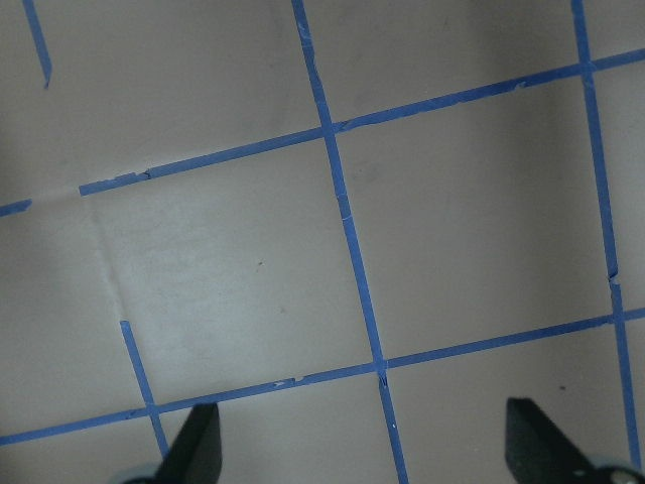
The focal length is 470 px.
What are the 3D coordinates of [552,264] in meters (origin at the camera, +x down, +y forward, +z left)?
(0.022, 0.454, -0.221)

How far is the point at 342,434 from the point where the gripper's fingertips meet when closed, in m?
0.366

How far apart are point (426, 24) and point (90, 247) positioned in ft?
1.270

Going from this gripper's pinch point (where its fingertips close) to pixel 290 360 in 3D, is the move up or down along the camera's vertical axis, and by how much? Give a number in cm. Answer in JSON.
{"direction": "down", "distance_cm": 6.4}

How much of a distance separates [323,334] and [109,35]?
350 mm

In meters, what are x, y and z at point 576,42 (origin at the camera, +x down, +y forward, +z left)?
(-0.178, 0.416, -0.225)

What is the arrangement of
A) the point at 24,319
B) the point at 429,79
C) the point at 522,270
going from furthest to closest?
the point at 24,319, the point at 522,270, the point at 429,79

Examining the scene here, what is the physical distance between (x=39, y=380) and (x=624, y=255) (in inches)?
24.05

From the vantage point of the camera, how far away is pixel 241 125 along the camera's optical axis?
44.3 centimetres

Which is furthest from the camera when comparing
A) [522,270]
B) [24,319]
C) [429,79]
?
[24,319]

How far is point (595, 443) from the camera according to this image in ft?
1.592

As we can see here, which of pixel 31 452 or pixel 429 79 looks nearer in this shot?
pixel 429 79

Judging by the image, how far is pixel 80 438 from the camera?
511mm

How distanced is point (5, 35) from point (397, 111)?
1.232 ft

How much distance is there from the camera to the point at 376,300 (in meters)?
0.468

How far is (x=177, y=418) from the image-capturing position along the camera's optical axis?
0.502m

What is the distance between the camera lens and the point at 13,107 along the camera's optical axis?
44.9 centimetres

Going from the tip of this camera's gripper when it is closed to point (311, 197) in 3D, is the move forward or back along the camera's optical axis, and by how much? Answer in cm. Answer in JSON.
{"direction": "forward", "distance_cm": 29.2}

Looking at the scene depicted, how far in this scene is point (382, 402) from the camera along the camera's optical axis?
1.601ft

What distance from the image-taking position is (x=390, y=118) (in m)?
0.436

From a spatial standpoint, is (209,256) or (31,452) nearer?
(209,256)

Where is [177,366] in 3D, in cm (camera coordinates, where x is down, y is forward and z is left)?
(13.0, 49.0, 15.3)

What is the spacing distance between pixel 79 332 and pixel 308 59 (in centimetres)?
36.0

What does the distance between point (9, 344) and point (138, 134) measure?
26.7cm

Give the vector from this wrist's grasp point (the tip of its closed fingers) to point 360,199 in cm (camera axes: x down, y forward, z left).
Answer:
(-9.9, 29.1, -2.3)

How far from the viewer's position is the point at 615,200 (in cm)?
44.0

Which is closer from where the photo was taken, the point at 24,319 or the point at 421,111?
the point at 421,111
